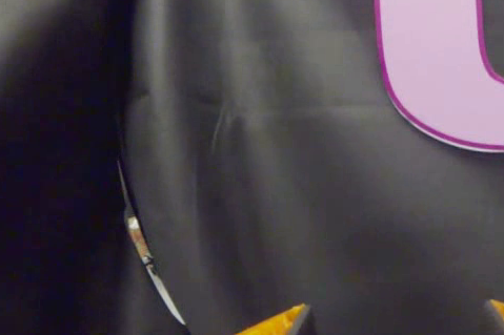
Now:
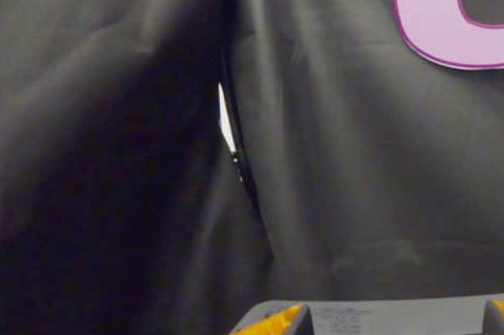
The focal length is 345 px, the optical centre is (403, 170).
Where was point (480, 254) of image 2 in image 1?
out of view
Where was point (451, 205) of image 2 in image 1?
[445, 323]
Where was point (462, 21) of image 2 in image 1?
[482, 73]
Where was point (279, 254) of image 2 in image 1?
out of view
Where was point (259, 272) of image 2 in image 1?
out of view
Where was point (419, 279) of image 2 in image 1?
out of view
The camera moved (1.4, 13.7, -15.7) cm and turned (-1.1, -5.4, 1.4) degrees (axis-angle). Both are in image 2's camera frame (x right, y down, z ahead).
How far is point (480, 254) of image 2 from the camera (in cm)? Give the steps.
In image 1: out of view, so can't triangulate
Depth by eye ≈ 53.8 cm
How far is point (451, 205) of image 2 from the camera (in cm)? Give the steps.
In image 1: (445, 323)
Lens distortion: too large to triangulate
Depth by eye ≈ 52.2 cm
